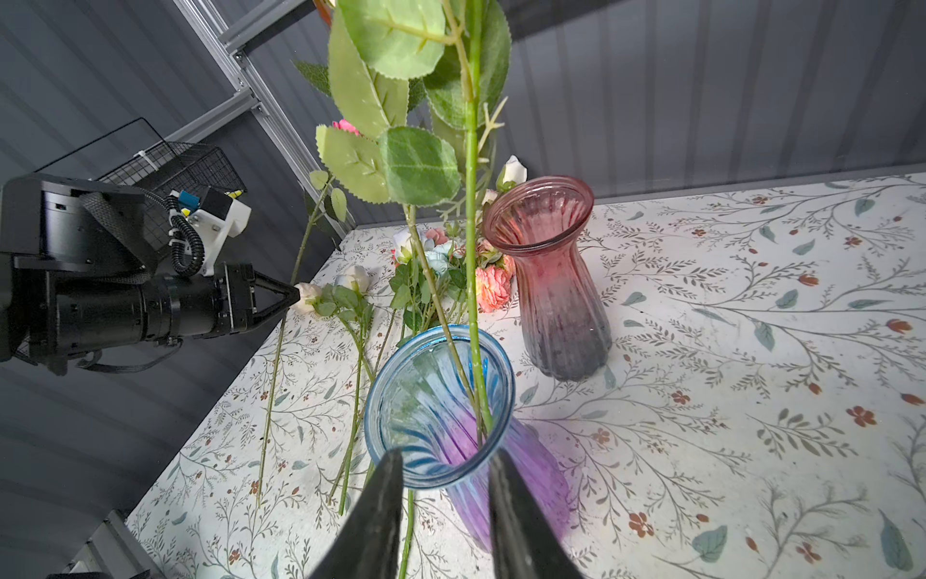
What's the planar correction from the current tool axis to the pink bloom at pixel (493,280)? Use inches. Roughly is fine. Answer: 3 in right / 5 in down
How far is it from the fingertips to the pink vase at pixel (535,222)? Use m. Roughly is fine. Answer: About 0.28 m
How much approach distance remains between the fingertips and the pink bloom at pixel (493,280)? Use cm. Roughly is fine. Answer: About 39 cm
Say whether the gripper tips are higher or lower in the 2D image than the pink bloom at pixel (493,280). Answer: Lower
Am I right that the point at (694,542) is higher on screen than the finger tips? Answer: No
